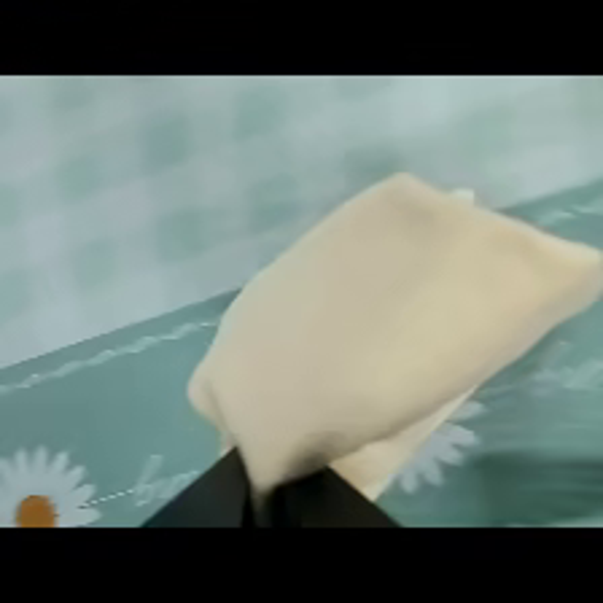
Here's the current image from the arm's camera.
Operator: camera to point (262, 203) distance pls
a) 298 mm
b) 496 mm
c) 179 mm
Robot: b) 496 mm
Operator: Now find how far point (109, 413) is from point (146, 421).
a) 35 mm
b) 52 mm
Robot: a) 35 mm
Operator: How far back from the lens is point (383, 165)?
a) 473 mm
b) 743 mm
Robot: a) 473 mm
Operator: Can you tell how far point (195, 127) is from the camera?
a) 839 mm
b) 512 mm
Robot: b) 512 mm
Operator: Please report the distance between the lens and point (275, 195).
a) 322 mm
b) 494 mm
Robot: b) 494 mm
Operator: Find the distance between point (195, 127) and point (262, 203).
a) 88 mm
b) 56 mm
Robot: a) 88 mm
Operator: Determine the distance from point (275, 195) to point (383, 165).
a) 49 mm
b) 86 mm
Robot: b) 86 mm
